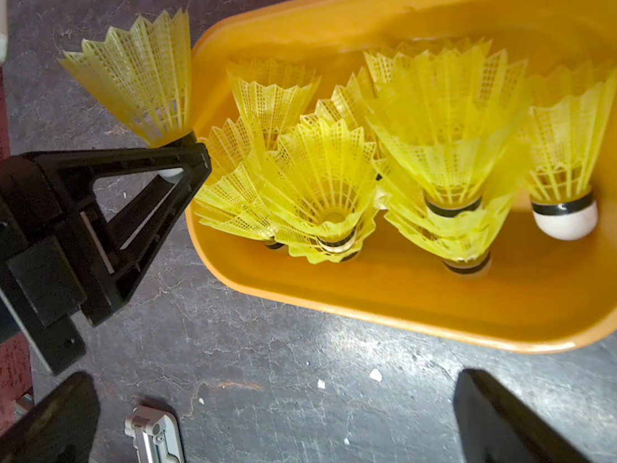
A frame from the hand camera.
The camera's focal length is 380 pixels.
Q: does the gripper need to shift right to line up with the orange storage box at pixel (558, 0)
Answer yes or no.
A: yes
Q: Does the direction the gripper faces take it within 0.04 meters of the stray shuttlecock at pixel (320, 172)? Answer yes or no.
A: yes
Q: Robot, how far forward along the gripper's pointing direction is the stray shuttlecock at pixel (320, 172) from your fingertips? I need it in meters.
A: 0.137 meters
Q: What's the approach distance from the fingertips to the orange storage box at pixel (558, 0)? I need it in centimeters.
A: 12.0 centimeters
